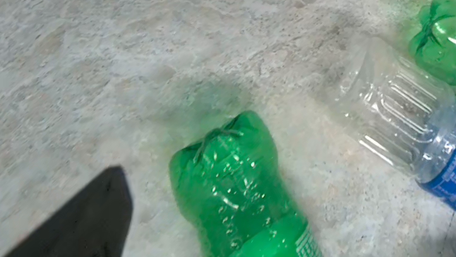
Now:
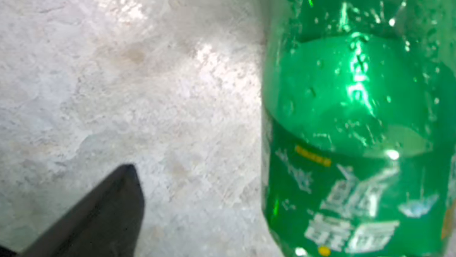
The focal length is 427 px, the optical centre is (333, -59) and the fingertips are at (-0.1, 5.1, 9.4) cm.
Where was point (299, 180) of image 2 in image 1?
out of view
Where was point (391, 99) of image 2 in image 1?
[253, 240]
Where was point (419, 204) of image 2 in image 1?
out of view
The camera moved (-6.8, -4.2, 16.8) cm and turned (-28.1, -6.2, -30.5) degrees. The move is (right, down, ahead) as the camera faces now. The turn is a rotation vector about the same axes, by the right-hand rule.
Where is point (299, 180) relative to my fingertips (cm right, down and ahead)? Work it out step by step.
Match in image 1: out of view, so can't triangulate
Depth ≈ 10.7 cm
Right of the camera ≈ -0.9 cm
Down from the camera ≈ 5.6 cm
From the fingertips = (right, down, depth) − fingertips = (-0.9, 5.6, 10.7) − (-0.1, 5.1, 9.4) = (-0.8, 0.5, 1.3) cm
Between the fingers? maybe
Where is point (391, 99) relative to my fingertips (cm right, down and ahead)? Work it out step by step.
Match in image 1: (253, 240)
Lens distortion: small, but non-square pixels can throw off triangulation
Depth ≈ 10.0 cm
Right of the camera ≈ 1.3 cm
Down from the camera ≈ 3.4 cm
From the fingertips = (right, down, depth) − fingertips = (1.3, 3.4, 10.0) − (-0.1, 5.1, 9.4) = (1.4, -1.7, 0.6) cm
Between the fingers? maybe
